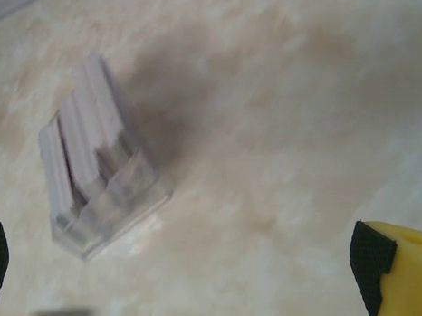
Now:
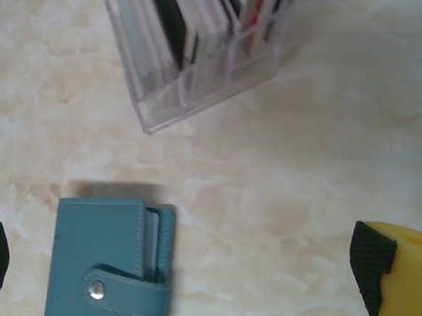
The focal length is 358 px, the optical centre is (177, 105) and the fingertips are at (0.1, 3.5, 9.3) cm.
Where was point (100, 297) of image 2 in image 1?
out of view
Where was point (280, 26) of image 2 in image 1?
[143, 165]
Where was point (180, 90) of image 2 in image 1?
[90, 223]
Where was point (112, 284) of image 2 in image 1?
out of view
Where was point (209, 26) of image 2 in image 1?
[87, 176]
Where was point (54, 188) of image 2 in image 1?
out of view
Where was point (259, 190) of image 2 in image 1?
[164, 306]
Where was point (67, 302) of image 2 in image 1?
out of view
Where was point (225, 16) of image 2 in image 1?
[96, 168]
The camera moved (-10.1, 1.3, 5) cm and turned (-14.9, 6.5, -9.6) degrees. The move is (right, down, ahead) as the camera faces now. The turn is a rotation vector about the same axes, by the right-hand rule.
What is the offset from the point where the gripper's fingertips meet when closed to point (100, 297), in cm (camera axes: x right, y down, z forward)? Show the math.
In image 1: out of view, so can't triangulate
Depth ≈ 20.3 cm
Right of the camera = (x - centre x) × depth / focal length = (100 - 177) × 20.3 / 358 = -4.4 cm
Down from the camera = (y - centre y) × depth / focal length = (297 - 105) × 20.3 / 358 = 10.9 cm
Offset = (right, down, depth) - fingertips = (-4.4, 10.9, 20.3) - (0.1, 3.5, 9.3) = (-4.5, 7.4, 11.0) cm
Between the fingers? no
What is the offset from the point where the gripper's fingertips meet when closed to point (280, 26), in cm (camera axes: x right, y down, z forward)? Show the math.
In image 1: (143, 165)
Lens distortion: small
Corrected for the turn = (143, 165) rotated by (14.9, -6.5, 9.6) degrees = (100, 62)
Parallax in x = 100 - 280 = -180 px
Pixels from centre = 100 - 177 = -77 px
Depth = (focal length × move right - pixels from centre × move ahead) / parallax = (358 × (-10.1) - (-77) × 5) / (-180) = (-3615.8 - (-385)) / (-180) = -3230.8 / (-180) = 17.9 cm
Right of the camera = (x - centre x) × depth / focal length = (280 - 177) × 17.9 / 358 = 5.1 cm
Down from the camera = (y - centre y) × depth / focal length = (26 - 105) × 17.9 / 358 = -3.9 cm
Offset = (right, down, depth) - fingertips = (5.1, -3.9, 17.9) - (0.1, 3.5, 9.3) = (5.0, -7.4, 8.6) cm
Between the fingers? no
